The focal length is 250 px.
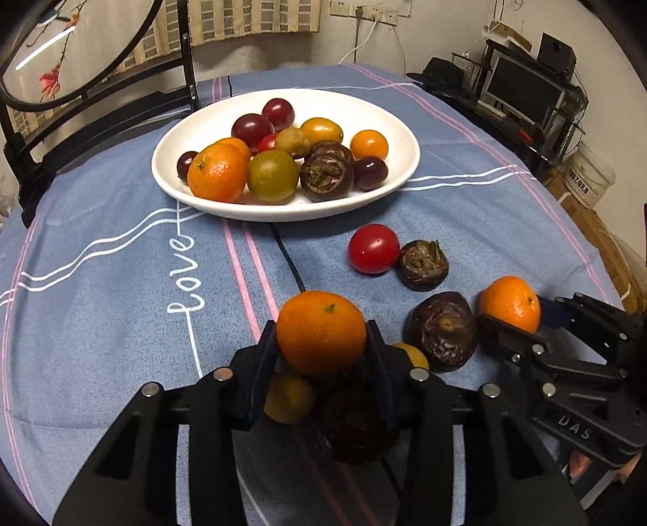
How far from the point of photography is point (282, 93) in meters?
0.273

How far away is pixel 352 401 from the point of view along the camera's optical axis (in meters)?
0.098

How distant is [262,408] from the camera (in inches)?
2.97

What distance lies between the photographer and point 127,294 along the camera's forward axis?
0.134m

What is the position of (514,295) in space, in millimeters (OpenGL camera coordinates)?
(115, -17, -112)

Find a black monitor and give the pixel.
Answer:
(523, 91)

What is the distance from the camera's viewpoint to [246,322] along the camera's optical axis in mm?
134

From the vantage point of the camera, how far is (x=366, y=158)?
174 mm

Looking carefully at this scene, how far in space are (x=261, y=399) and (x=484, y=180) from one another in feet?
0.989

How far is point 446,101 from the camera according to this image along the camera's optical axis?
84.2 cm

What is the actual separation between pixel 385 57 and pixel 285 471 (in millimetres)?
1370

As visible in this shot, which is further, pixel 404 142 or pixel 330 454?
pixel 404 142

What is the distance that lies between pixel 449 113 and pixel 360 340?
42.9cm

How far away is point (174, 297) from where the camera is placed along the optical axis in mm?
137

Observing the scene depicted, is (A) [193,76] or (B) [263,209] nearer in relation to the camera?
(B) [263,209]

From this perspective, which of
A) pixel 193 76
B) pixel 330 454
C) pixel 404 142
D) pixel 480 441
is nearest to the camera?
pixel 480 441

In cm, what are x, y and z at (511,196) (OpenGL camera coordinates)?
(22.6, 8.1, -22.0)

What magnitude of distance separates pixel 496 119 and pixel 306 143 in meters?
0.992
